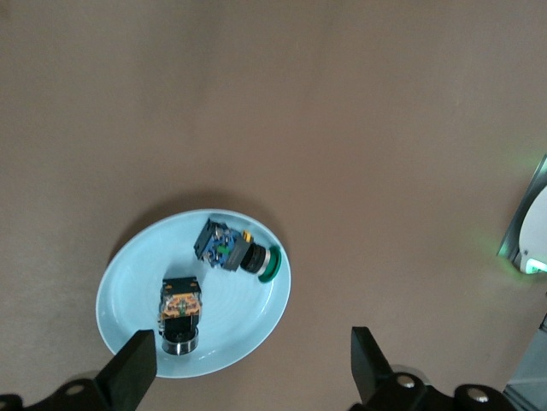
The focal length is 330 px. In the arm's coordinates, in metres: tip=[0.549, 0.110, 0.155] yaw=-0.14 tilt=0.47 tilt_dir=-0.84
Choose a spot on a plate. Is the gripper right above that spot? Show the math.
Plate: at (244, 308)
Going straight down, the gripper lands at: (200, 217)
Error right in the picture: about 0.036 m
Error up in the picture: about -0.116 m
Picture right, in the arm's axes = (cos(yaw), sin(yaw)) = (cos(-0.14), sin(-0.14)) = (0.990, -0.140)
Picture up, in the arm's axes = (-sin(yaw), cos(yaw)) = (0.140, 0.990)
Move = error right * picture right + error up * picture up = 0.036 * (0.990, -0.140) + (-0.116) * (0.140, 0.990) = (0.019, -0.120) m
New position = tip + move = (0.549, 0.110) + (0.019, -0.120) = (0.568, -0.010) m
Length of the move = sqrt(0.019^2 + (-0.120)^2) = 0.121 m
Lined up (within 0.02 m)? 0.121 >= 0.02, so no
